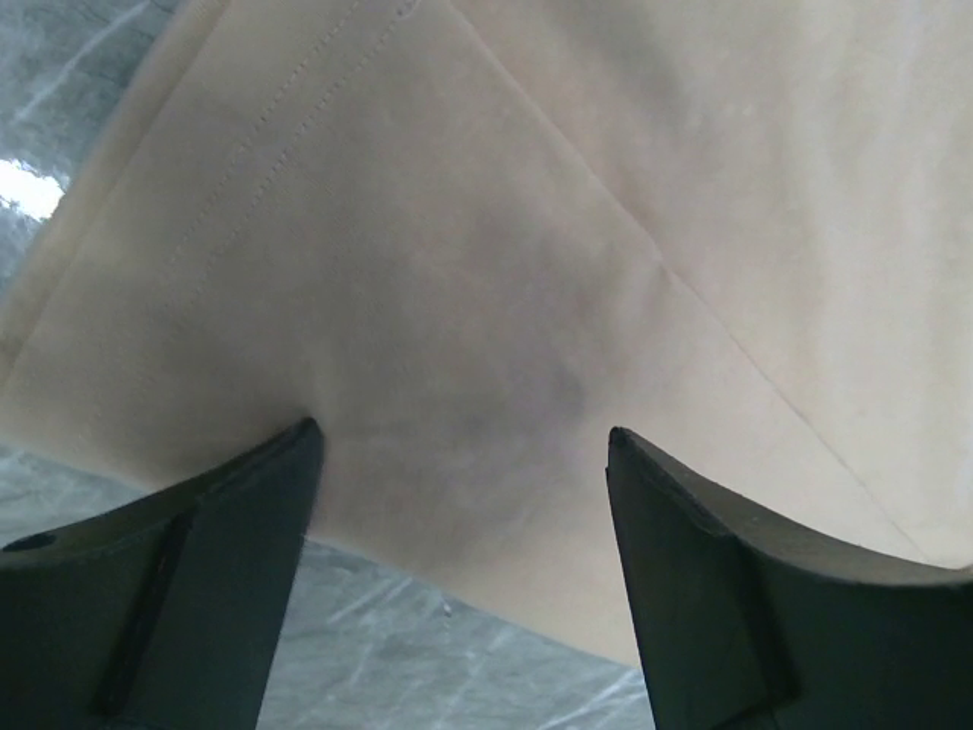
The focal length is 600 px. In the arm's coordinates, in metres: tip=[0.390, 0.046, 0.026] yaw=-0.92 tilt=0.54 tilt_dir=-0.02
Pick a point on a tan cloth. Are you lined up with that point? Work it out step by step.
Tan cloth: pixel (478, 234)
Where the gripper would land: (443, 409)
Error right in the image ≈ 0.009 m
Error up in the image ≈ 0.048 m
Image right, in the arm's axes = (cos(yaw), sin(yaw)) = (cos(-0.92), sin(-0.92)) = (0.606, -0.796)
Image up, in the arm's axes = (-sin(yaw), cos(yaw)) = (0.796, 0.606)
Move = error right × image right + error up × image up = 0.009 × (0.606, -0.796) + 0.048 × (0.796, 0.606) = (0.044, 0.022) m
New position = tip + move = (0.390, 0.046) + (0.044, 0.022) = (0.434, 0.068) m
Distance to move = √(0.044² + 0.022²) = 0.049 m
Lined up (within 0.02 m)? 0.049 ≥ 0.02, so no
